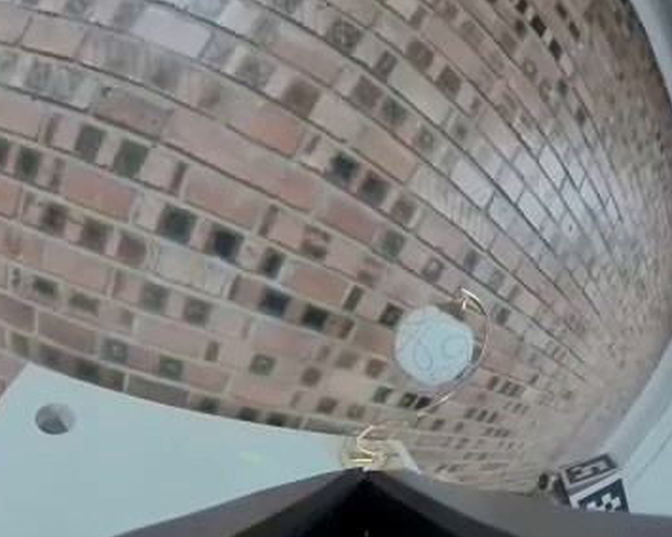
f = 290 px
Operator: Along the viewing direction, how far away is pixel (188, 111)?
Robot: Looks like 37.6 centimeters.
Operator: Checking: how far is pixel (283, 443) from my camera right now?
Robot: Roughly 47.6 centimeters.
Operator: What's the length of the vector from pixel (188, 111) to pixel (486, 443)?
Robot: My estimate is 124.9 centimeters.
